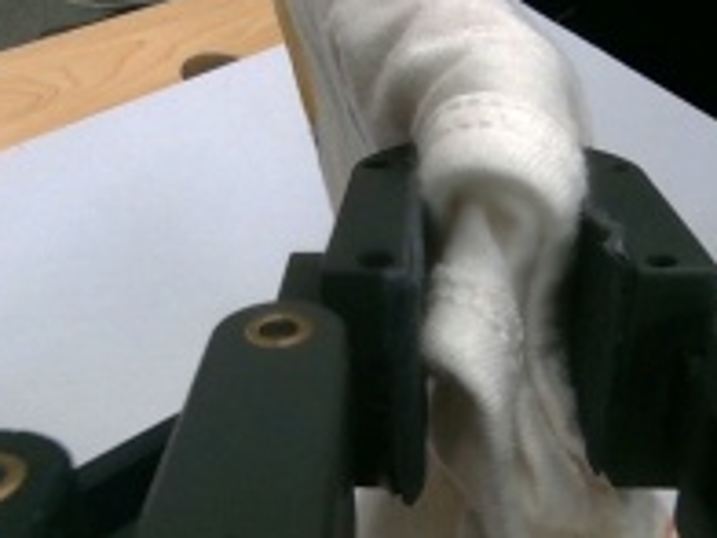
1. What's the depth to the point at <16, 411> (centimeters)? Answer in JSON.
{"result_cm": 30.7}
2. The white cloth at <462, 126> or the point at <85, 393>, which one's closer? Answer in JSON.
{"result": "white cloth at <462, 126>"}
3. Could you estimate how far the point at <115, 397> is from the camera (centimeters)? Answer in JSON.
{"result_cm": 32.0}
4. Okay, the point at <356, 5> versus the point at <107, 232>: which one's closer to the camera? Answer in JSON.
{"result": "point at <356, 5>"}
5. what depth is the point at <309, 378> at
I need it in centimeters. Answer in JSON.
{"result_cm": 7.1}
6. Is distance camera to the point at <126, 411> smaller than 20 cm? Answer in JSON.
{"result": false}
